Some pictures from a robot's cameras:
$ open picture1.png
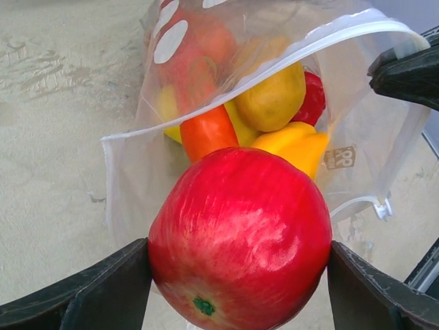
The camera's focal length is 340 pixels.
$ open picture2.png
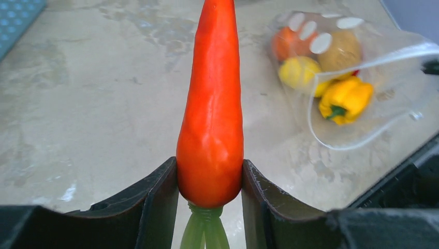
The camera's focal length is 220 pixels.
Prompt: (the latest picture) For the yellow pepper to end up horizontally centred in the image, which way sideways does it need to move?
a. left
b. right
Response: a

